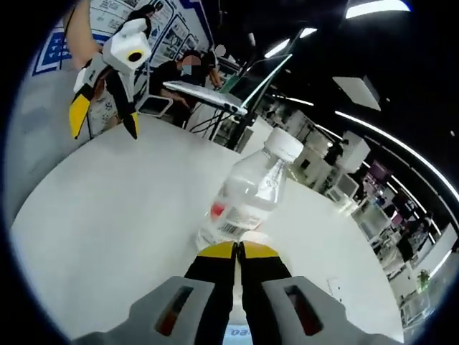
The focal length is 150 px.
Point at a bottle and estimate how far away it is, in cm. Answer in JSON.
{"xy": [251, 192], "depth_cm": 13.2}
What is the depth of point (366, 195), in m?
2.272
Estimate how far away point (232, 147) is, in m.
0.645
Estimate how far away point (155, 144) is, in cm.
33.2
